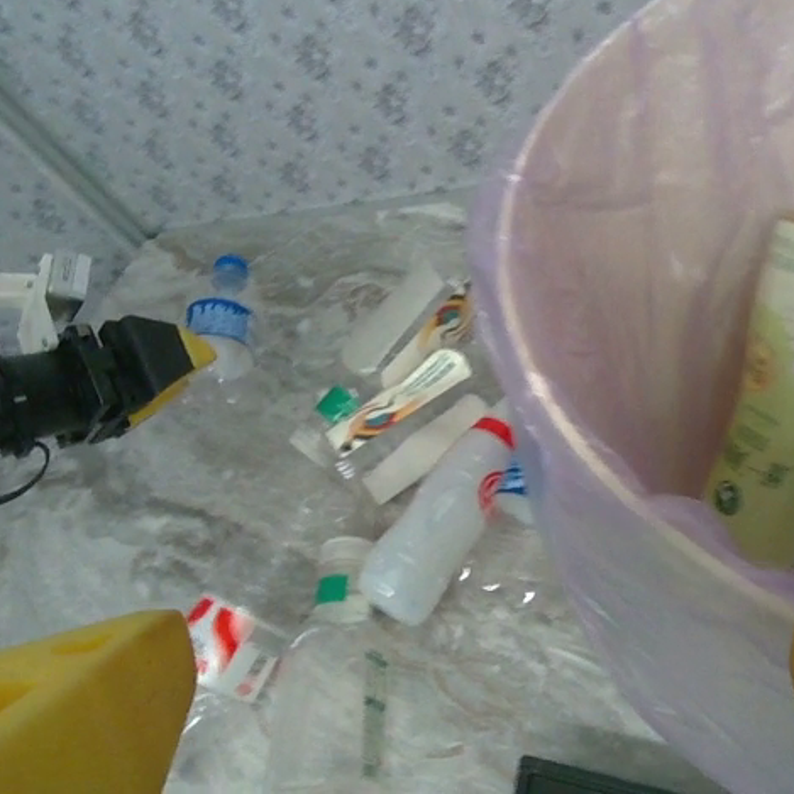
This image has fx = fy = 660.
> Along its longest axis, how long is the bottle seen at (410,566) in cm?
15.0
> How far is the bottle seen at (410,566) to the bin seen at (745,100) in cm?
31.2
> What depth does the camera see the bottle seen at (410,566) at in cm?
41.4
> How wide is the bottle seen at (410,566) where the fingers would close on it in cm?
5.0
> The bin — depth in cm?
25.3
